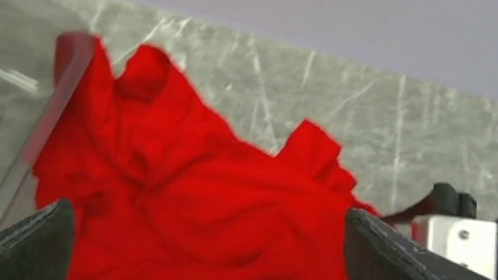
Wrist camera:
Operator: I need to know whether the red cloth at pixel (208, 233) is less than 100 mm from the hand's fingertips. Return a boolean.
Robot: False
